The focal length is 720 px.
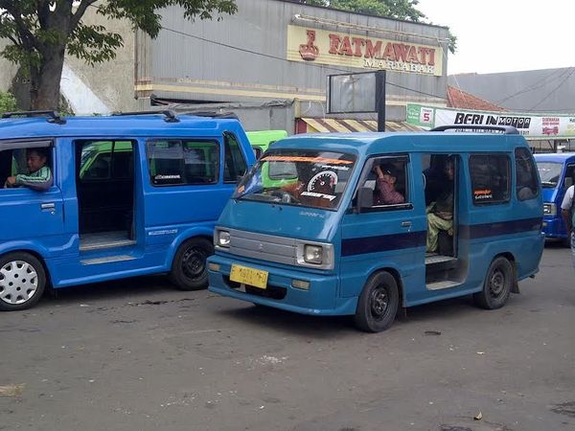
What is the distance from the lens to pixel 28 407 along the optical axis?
16.2ft

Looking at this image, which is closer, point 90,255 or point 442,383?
point 442,383

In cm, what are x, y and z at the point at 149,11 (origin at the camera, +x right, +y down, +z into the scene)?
(-219, -325, 1147)

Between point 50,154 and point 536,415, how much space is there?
5.55 meters

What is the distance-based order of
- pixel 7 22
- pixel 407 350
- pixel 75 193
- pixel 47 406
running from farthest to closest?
pixel 7 22, pixel 75 193, pixel 407 350, pixel 47 406

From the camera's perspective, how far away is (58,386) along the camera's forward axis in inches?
212

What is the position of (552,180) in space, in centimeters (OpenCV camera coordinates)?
(521, -69, 1414)

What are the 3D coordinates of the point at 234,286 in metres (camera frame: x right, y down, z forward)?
(-0.55, 0.74, 7.49)

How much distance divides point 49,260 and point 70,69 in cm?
1804

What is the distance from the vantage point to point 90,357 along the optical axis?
6.14 meters

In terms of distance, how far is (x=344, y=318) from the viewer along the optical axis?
301 inches

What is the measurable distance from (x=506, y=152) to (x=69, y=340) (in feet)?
17.8

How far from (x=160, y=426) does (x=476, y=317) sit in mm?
4663

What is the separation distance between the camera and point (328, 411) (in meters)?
5.07

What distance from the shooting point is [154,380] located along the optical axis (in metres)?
5.57

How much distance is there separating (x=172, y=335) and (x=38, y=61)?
5812mm

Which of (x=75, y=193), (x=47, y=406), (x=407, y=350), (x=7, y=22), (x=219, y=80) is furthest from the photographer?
(x=219, y=80)

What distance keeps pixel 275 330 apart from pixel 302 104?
44.6 feet

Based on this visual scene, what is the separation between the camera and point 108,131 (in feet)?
27.2

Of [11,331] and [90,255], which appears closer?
[11,331]

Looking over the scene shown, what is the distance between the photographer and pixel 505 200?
28.2 feet

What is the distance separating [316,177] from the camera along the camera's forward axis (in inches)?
282

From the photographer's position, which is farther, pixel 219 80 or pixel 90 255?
pixel 219 80
